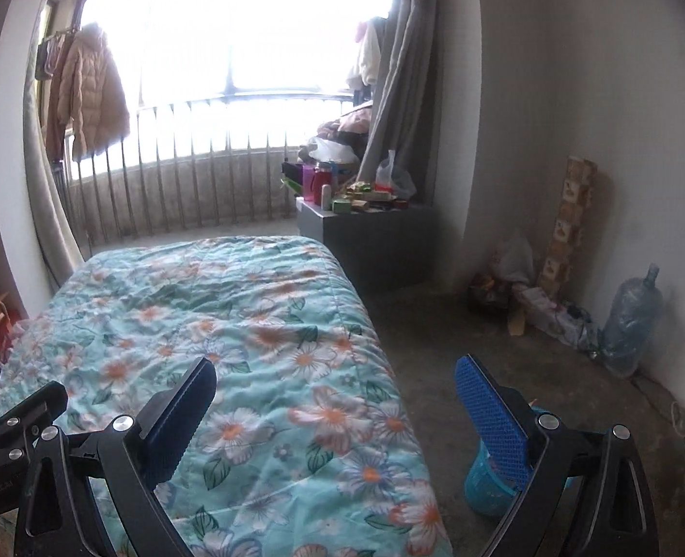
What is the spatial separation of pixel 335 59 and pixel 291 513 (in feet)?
8.62

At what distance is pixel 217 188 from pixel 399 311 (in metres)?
1.77

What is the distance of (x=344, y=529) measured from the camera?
16.8 cm

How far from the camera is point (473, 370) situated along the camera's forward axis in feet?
0.31

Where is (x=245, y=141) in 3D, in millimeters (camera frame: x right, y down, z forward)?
(-754, -1075, 2094)

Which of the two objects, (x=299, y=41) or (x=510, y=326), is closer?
(x=510, y=326)

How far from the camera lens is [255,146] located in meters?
2.14

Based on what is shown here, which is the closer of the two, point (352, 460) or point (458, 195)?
point (352, 460)

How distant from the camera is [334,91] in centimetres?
208.5

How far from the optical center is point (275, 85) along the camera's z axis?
194.0 centimetres

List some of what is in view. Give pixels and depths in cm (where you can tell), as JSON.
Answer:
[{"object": "water jug", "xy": [629, 330]}, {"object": "grey cabinet", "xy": [367, 243], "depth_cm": 130.6}, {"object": "basket", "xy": [486, 490], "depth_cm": 49.4}]

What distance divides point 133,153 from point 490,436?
258.9cm

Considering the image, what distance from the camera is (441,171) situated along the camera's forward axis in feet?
4.59

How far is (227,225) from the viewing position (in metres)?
2.30

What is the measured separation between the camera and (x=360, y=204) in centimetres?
124.8

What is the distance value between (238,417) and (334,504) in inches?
4.91

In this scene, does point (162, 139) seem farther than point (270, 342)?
Yes

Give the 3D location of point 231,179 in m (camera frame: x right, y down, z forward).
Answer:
(-0.888, -0.799, 2.195)
